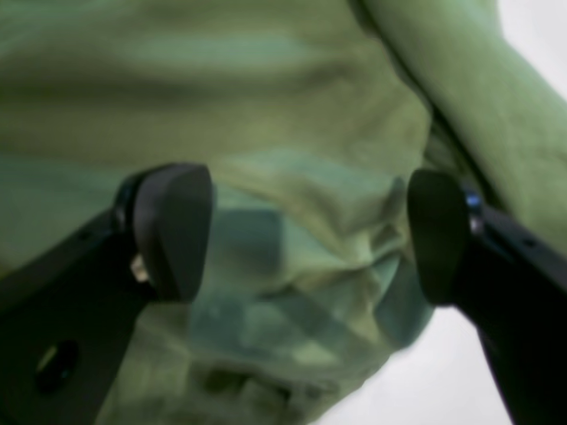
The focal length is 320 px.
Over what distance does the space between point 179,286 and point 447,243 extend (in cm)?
6.9

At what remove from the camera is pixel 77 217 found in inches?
6.20

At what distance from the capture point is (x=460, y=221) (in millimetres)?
72

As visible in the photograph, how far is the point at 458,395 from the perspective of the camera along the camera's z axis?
0.690 feet

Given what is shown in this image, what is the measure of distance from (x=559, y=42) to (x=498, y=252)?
7.82 inches

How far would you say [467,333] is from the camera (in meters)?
0.204

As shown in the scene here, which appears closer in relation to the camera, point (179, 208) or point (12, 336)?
point (12, 336)

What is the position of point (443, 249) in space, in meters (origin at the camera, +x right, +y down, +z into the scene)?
(0.041, 0.010, 0.079)

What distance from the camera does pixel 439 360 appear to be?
206mm

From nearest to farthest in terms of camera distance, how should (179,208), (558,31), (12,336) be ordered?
(12,336) → (179,208) → (558,31)

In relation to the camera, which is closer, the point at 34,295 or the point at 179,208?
the point at 34,295

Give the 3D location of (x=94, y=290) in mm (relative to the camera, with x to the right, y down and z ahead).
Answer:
(-37, 16, 67)

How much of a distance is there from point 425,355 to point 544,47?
202 mm

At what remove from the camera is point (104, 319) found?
7.0 cm

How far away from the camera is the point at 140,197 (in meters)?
0.073

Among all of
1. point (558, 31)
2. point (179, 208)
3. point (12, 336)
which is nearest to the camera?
point (12, 336)

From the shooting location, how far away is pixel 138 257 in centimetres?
7.8

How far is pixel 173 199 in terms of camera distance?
0.080 meters

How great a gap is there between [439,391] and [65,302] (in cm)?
23.2

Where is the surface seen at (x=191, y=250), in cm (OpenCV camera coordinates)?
(-2.5, 1.1, 9.2)

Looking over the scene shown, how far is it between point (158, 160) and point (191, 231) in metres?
0.081
